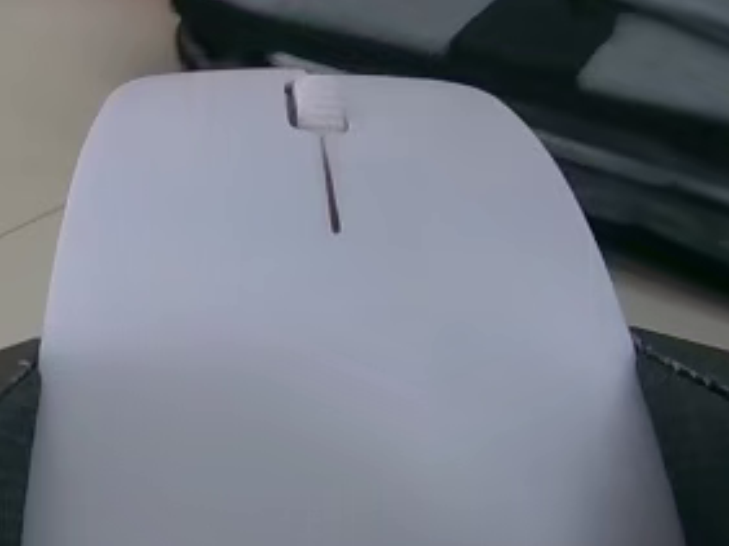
the mouse seen at column 345, row 412 distance from viewpoint:
8.4 cm
pixel column 376, row 322 camera depth:
9.1 cm
pixel column 414, row 122 z-depth:
12.2 cm
camera range to pixel column 551, row 407:
8.8 cm
